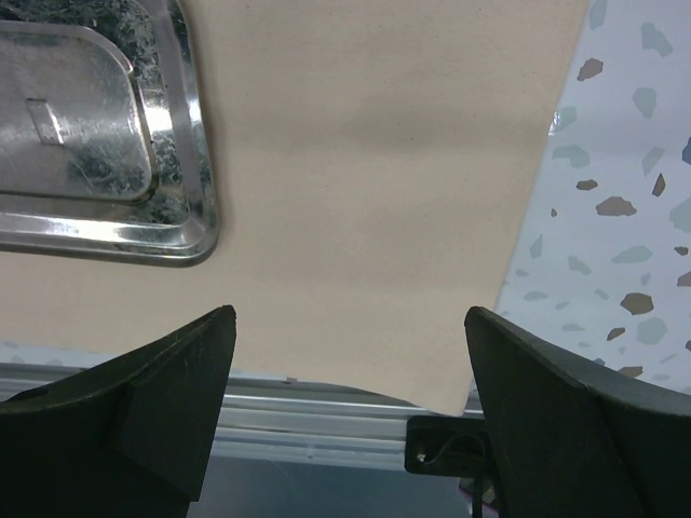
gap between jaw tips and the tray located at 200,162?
137 millimeters
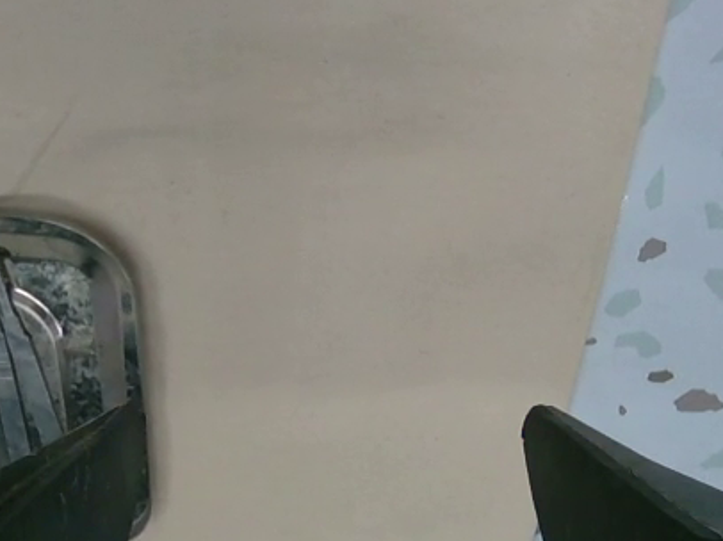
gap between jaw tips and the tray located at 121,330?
160 millimeters
